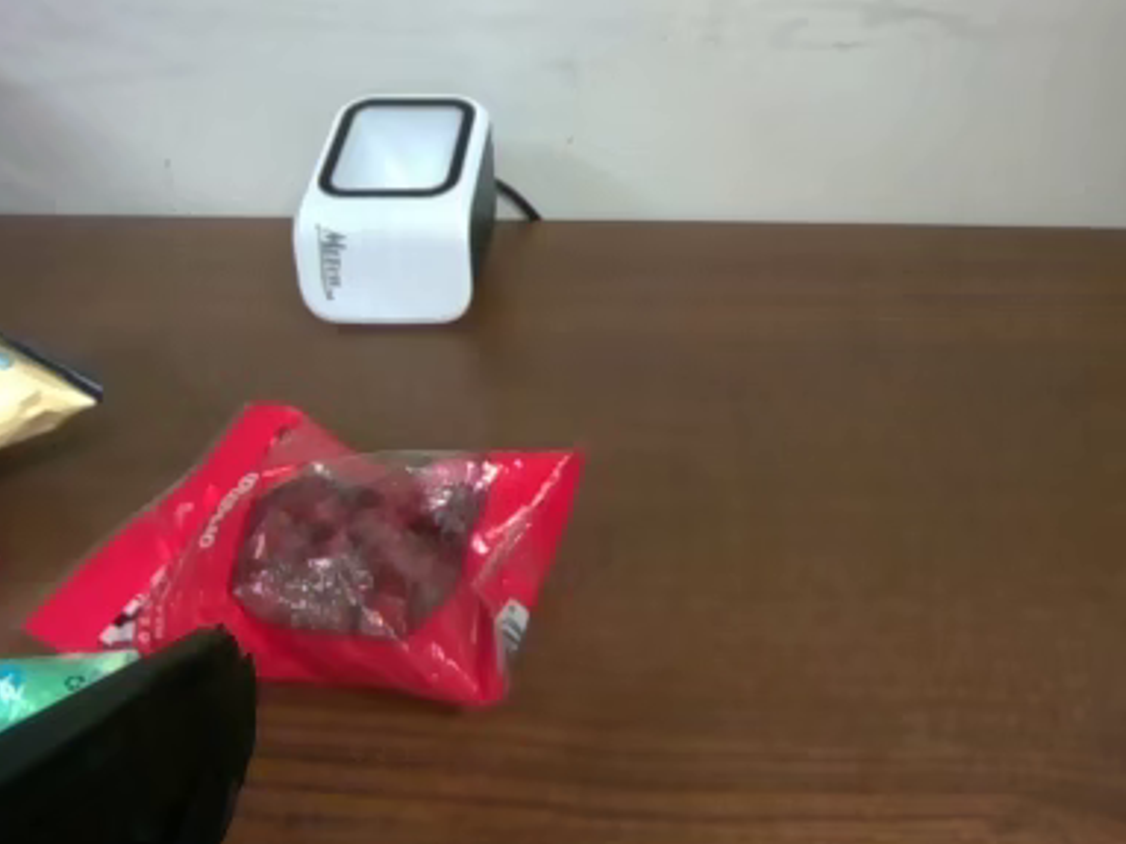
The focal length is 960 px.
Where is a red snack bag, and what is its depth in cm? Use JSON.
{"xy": [366, 557], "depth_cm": 29.0}
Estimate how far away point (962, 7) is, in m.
0.555
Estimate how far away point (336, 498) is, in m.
0.304
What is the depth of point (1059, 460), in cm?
40.7
